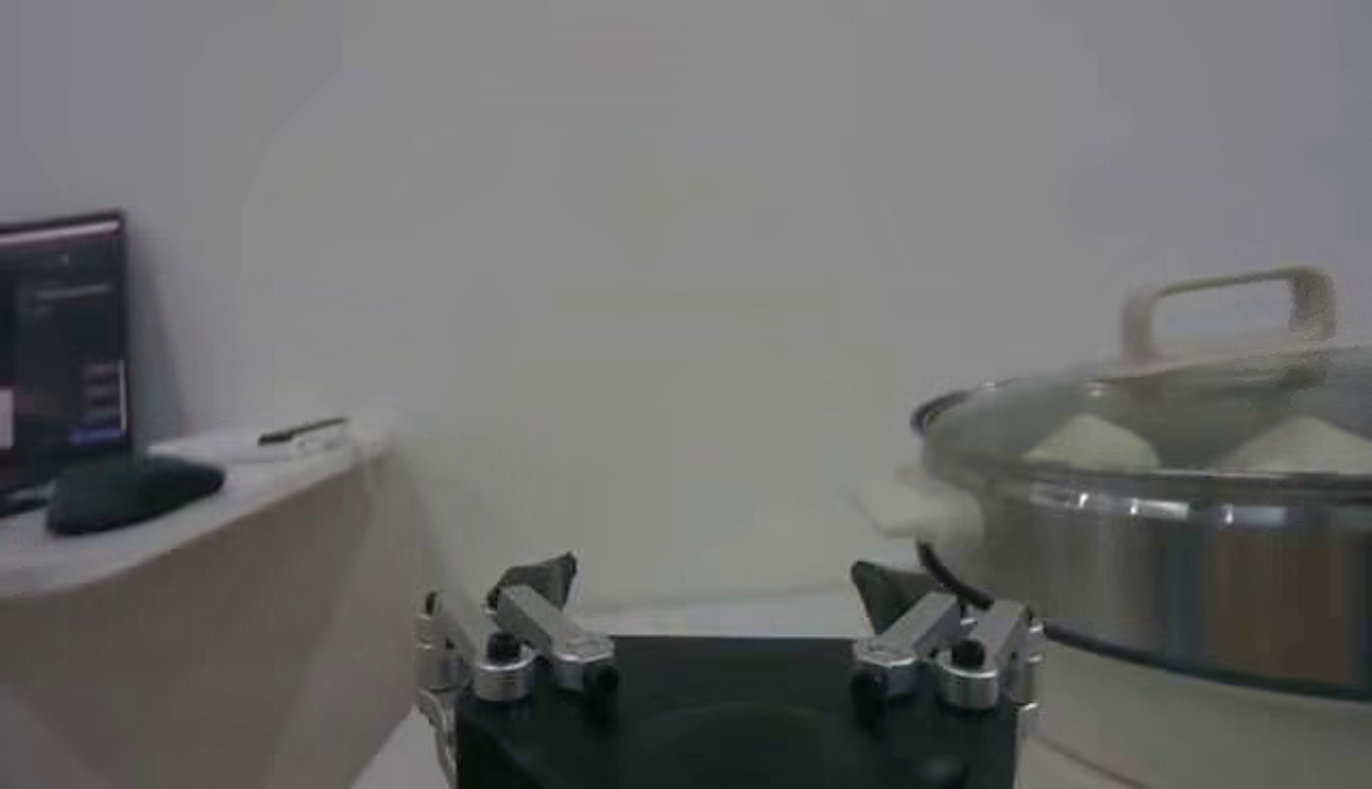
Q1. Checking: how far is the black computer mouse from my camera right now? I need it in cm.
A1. 43.7

